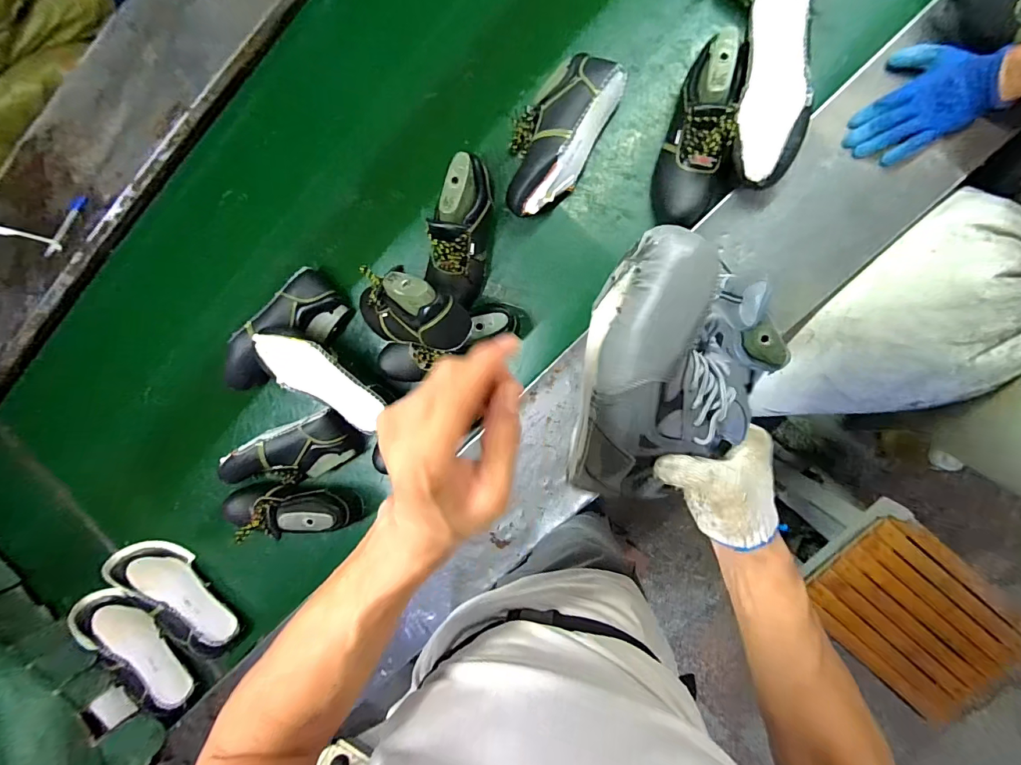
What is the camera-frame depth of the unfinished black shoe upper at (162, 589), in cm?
92.9
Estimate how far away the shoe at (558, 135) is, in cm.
72.3
